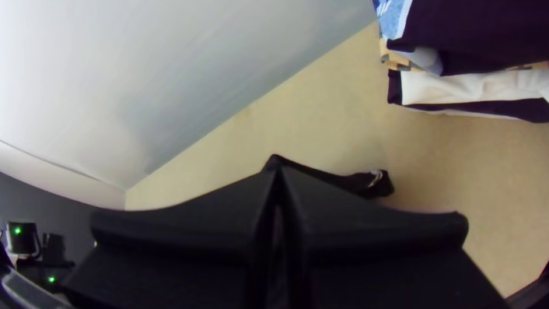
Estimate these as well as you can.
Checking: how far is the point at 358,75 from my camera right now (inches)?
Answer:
The point at 358,75 sits about 13.5 in away.
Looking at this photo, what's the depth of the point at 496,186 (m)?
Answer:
I'd estimate 0.200 m.
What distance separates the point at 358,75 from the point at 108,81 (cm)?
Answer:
It's about 54.5 cm.
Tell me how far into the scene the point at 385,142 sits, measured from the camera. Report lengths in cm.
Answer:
That's 30.0 cm.
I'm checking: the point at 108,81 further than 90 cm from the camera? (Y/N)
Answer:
N.
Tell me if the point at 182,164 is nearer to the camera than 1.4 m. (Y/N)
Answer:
Y.
